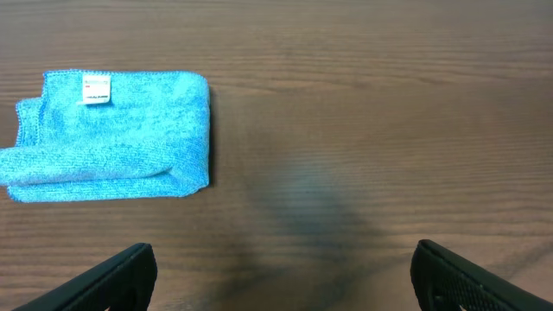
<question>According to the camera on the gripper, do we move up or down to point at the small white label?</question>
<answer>Move the hand up.</answer>
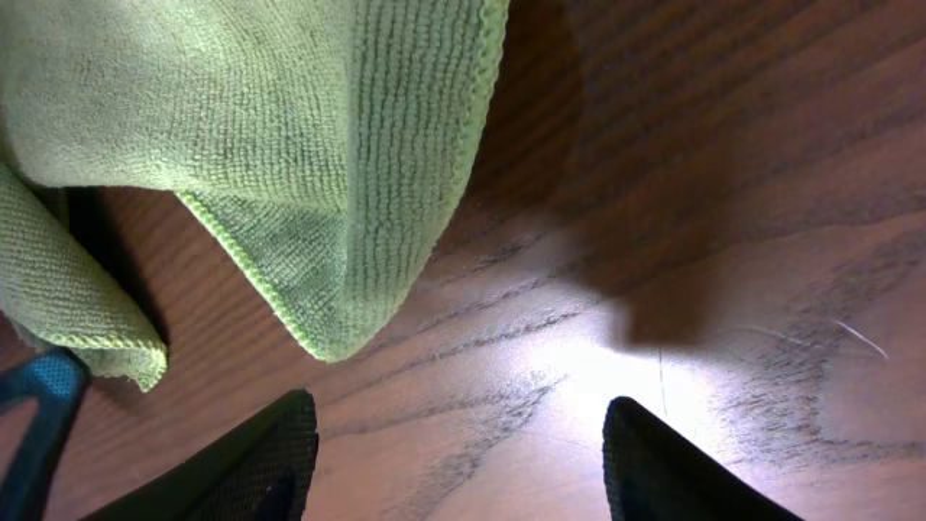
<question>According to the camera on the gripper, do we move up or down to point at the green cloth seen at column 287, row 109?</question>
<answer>Move the hand up.</answer>
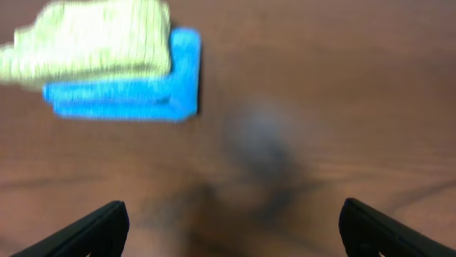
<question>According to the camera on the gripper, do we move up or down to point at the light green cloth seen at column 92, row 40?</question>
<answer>Move the hand up.</answer>
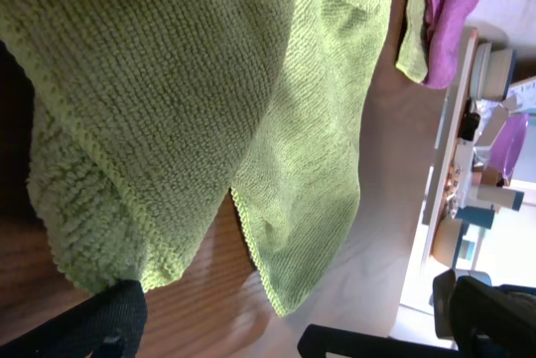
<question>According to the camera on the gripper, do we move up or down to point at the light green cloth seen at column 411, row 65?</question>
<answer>Move the hand up.</answer>
